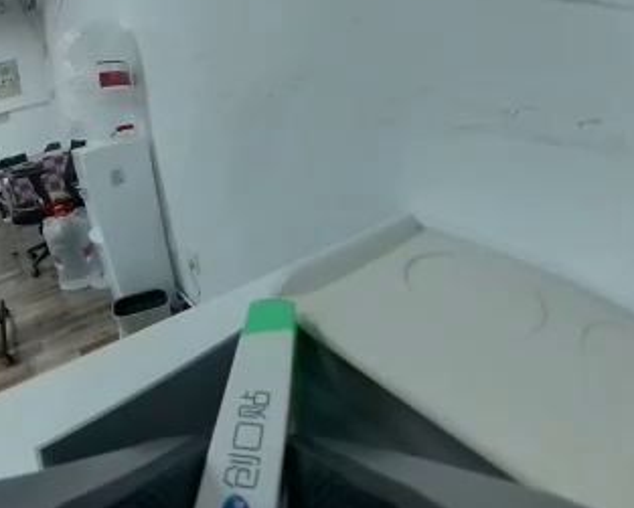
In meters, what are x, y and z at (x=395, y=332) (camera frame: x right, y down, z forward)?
(0.032, 0.031, 0.121)

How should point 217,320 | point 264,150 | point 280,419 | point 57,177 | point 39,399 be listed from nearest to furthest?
point 280,419 → point 39,399 → point 217,320 → point 264,150 → point 57,177

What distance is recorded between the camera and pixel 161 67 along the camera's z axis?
0.834m

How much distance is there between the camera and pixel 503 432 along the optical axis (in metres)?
0.081

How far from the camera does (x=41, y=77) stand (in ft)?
8.969

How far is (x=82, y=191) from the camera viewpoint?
103.1cm

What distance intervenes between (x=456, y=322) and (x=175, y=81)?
0.991 metres

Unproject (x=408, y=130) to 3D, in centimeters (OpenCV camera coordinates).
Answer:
(13.1, -17.3, 42.7)

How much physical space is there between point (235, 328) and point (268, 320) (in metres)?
0.103

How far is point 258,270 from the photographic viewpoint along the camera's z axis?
79.7cm

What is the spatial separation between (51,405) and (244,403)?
0.486 feet

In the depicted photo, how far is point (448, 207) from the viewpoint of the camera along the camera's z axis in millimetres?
420

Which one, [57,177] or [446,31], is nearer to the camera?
[446,31]

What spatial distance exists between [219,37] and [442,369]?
31.27 inches

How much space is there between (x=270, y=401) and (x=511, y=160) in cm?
39.0

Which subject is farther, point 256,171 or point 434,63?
point 256,171

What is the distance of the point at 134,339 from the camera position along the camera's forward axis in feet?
0.639

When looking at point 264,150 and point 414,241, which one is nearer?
point 414,241

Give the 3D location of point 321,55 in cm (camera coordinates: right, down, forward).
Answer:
(1.8, -32.9, 47.5)

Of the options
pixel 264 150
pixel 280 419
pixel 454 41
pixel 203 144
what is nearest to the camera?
pixel 280 419

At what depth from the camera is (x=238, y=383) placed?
0.100m

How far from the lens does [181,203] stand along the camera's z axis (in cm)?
102.1

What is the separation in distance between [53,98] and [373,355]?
4.904m
